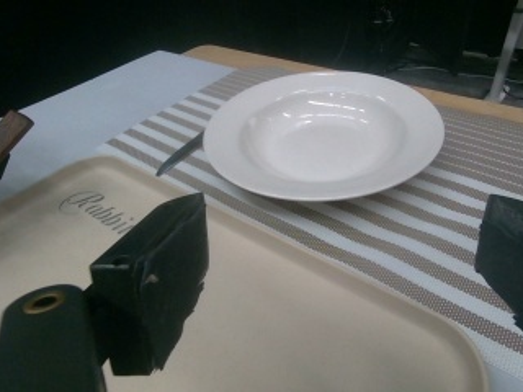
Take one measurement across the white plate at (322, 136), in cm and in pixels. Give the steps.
Actual span ≈ 20.6 cm
Edges: (205, 136), (443, 136)
Apparent span = 443 - 205 = 238 px
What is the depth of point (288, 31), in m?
1.520
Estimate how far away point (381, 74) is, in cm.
190.0
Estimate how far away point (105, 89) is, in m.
0.499
